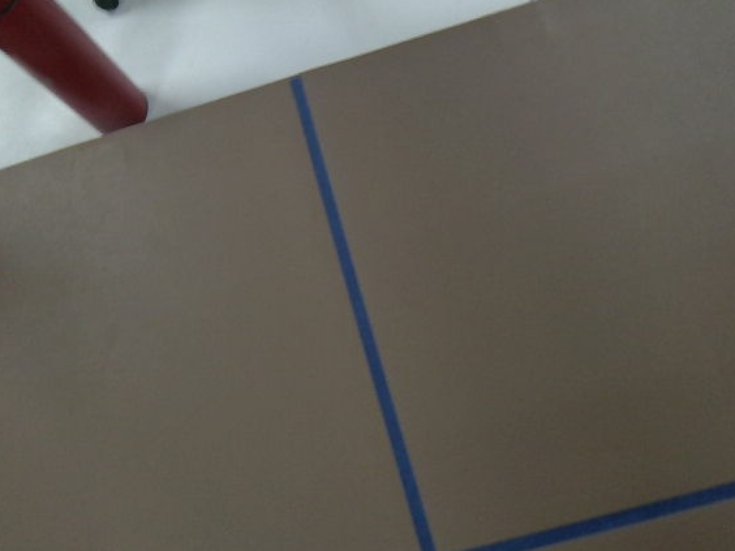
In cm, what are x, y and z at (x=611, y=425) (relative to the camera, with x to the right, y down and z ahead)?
(16.7, 10.2, 41.2)

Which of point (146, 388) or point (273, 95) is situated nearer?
point (146, 388)

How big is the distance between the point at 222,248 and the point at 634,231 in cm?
31.2

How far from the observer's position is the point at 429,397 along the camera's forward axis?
0.432 meters

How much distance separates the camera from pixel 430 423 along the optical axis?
42.8 cm

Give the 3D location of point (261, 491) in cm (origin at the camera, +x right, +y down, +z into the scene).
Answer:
(-7.6, 15.5, 43.3)

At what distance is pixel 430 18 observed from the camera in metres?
0.610

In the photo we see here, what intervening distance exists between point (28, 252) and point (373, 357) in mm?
302

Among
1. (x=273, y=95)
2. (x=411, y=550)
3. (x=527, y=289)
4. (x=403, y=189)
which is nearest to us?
(x=411, y=550)

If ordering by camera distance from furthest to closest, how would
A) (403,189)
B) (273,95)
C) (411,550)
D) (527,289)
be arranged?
(273,95) > (403,189) > (527,289) > (411,550)

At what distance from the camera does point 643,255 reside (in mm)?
436

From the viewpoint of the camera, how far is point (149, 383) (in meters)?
0.462

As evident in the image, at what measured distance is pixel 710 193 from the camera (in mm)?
440

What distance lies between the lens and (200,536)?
0.431 m

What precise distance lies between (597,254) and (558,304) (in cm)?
4.7

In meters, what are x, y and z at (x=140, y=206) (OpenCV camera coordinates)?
(-0.186, -0.057, 0.499)

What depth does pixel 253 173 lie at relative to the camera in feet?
1.616

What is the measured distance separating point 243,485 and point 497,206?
27.8 centimetres

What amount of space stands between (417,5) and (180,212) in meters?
0.327

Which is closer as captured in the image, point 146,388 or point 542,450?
point 542,450

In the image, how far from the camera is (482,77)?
48.6 cm

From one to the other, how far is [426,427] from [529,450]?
72mm
